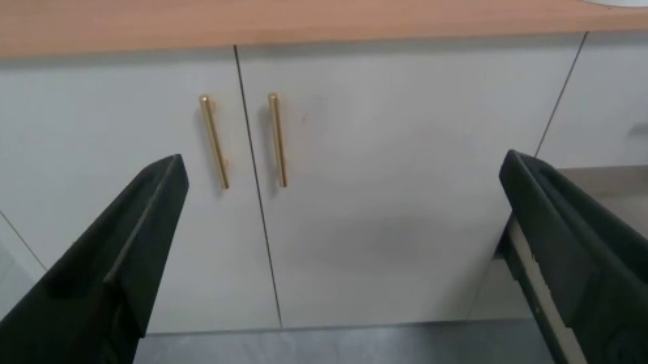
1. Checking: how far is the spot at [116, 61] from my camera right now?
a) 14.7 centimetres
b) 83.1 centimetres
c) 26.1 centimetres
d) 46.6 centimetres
d
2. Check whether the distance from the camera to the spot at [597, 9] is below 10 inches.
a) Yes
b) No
b
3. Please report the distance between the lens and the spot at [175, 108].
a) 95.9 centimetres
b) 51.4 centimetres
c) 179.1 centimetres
b
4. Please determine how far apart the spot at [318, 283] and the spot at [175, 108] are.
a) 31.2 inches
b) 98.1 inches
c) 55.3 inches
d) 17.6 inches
d
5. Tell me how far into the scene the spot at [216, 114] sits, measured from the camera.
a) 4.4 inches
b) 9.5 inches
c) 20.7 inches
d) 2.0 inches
c
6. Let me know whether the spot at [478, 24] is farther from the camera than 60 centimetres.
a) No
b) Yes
a
